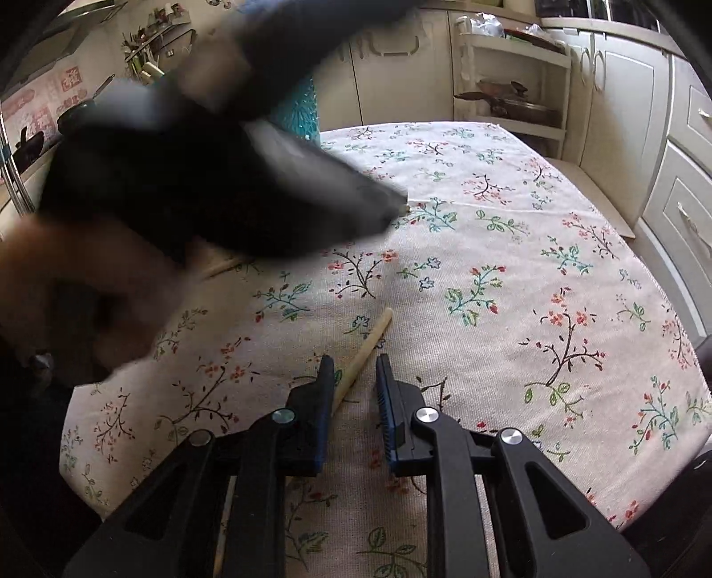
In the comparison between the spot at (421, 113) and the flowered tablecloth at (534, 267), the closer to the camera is the flowered tablecloth at (534, 267).
